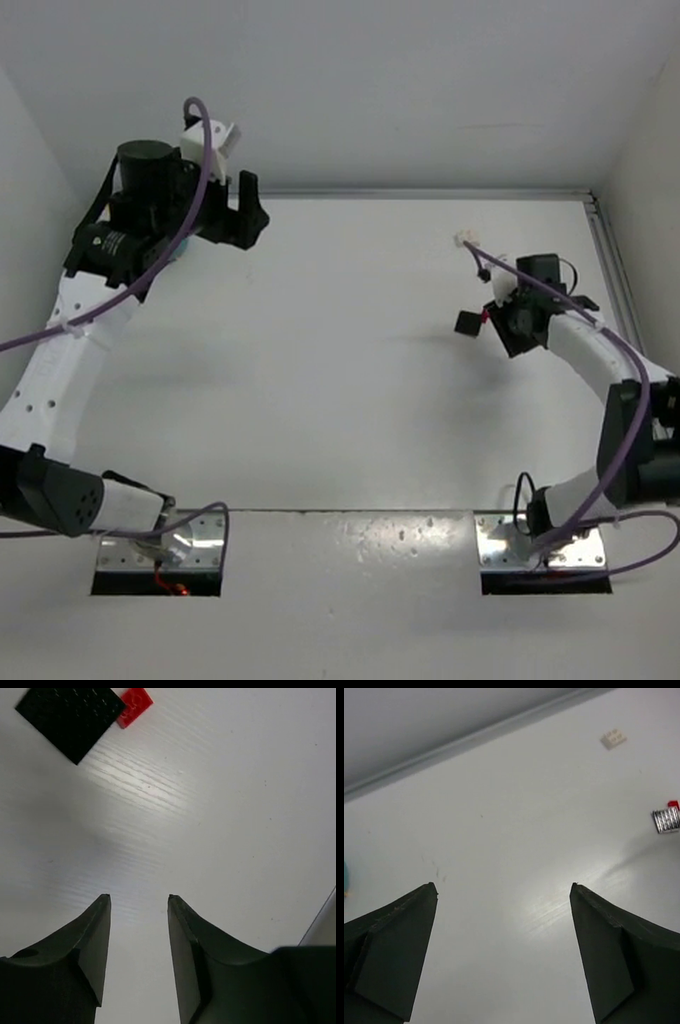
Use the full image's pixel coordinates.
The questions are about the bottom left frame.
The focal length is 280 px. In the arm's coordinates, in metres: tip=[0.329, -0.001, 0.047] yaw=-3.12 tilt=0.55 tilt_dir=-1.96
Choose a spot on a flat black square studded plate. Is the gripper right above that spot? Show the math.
Flat black square studded plate: at (70, 717)
Where the gripper would land: (117, 856)
Gap right in the picture ≈ -0.027 m
Gap up in the picture ≈ 0.097 m
Picture right, in the arm's axes = (cos(yaw), sin(yaw)) = (cos(-3.12), sin(-3.12)) = (-1.000, -0.022)
Picture up, in the arm's axes = (-sin(yaw), cos(yaw)) = (0.022, -1.000)
Move = gap right · picture right + gap up · picture up = -0.027 · (-1.000, -0.022) + 0.097 · (0.022, -1.000) = (0.029, -0.096) m
New position = tip + move = (0.329, -0.001) + (0.029, -0.096) = (0.358, -0.097) m
Distance to move = √(0.029² + (-0.096)²) = 0.100 m
Lined up (within 0.02 m)? 0.100 ≥ 0.02, so no
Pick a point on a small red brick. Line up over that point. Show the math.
Small red brick: at (135, 706)
Where the gripper would land: (117, 856)
Gap right in the picture ≈ 0.014 m
Gap up in the picture ≈ 0.103 m
Picture right, in the arm's axes = (cos(yaw), sin(yaw)) = (cos(-3.12), sin(-3.12)) = (-1.000, -0.022)
Picture up, in the arm's axes = (-sin(yaw), cos(yaw)) = (0.022, -1.000)
Move = gap right · picture right + gap up · picture up = 0.014 · (-1.000, -0.022) + 0.103 · (0.022, -1.000) = (-0.012, -0.103) m
New position = tip + move = (0.329, -0.001) + (-0.012, -0.103) = (0.317, -0.104) m
Distance to move = √((-0.012)² + (-0.103)²) = 0.104 m
Lined up already (within 0.02 m)? 0.104 ≥ 0.02, so no
